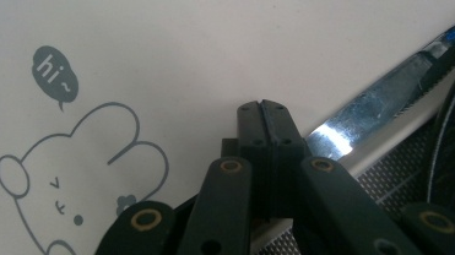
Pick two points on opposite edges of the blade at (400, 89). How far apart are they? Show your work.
Physical size ≈ 1.6 cm
Opposite edges: (387, 72), (411, 104)
Size in the image = √((411 - 387)² + (104 - 72)²) = 40 px
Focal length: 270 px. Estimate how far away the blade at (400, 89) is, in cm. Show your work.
Distance = focal length × physical size / size in the image = 270 × 1.6 / 40 = 10.8 cm
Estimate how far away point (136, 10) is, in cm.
12.7
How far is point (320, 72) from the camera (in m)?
0.115
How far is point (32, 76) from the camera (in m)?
0.130
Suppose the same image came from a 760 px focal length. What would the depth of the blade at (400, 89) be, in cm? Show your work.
Distance = focal length × physical size / size in the image = 760 × 1.6 / 40 = 30.4 cm
